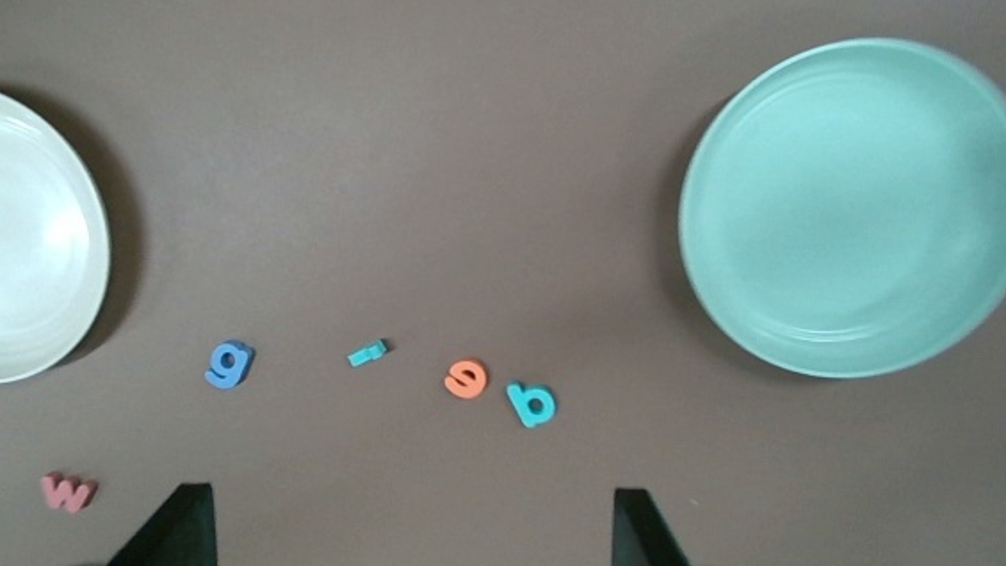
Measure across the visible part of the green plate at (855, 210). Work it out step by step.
Physical size ≈ 20.0 cm
Edge pixels: (855, 40), (855, 376)
Apparent size = 376 - 40 = 336 px
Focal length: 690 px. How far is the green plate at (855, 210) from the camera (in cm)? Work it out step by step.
Depth = focal length × physical size / apparent size = 690 × 20.0 / 336 = 41.1 cm
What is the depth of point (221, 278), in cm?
46.6
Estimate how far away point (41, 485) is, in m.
0.503
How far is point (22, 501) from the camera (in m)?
0.508
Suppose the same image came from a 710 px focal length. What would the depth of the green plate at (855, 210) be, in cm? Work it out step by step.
Depth = focal length × physical size / apparent size = 710 × 20.0 / 336 = 42.3 cm
